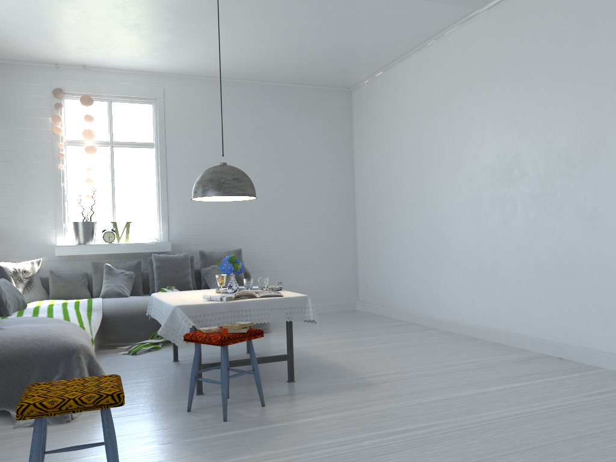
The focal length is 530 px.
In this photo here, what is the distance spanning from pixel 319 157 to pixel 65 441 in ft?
20.5

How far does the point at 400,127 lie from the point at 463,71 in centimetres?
145

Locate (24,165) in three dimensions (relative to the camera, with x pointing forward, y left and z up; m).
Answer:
(7.09, 3.77, 1.00)

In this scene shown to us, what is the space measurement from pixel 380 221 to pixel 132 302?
3785 millimetres

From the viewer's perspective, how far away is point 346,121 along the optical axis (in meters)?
8.88

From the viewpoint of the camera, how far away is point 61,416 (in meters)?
3.59

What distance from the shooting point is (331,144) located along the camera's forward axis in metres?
8.77

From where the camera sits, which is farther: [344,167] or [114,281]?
[344,167]

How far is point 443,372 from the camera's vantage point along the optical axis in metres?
4.64

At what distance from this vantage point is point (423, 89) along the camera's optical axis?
6.97 m

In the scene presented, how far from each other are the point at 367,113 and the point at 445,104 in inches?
78.9

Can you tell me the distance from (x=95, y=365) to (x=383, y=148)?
17.4ft

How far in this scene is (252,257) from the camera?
27.1ft

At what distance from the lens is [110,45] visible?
661cm

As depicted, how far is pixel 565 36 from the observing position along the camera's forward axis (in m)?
4.88

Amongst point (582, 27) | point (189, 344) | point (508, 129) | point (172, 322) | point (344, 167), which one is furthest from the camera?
point (344, 167)

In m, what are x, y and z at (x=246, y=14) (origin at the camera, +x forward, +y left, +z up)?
(5.83, 0.67, 2.48)

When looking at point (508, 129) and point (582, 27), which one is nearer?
point (582, 27)

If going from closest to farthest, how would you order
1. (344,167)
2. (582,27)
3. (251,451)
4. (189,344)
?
1. (251,451)
2. (582,27)
3. (189,344)
4. (344,167)

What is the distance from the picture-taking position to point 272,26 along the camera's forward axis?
618 cm

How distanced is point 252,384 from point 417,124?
4.30m

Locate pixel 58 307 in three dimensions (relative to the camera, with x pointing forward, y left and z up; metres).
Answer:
(5.89, 2.76, -0.73)

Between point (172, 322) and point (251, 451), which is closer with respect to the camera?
point (251, 451)
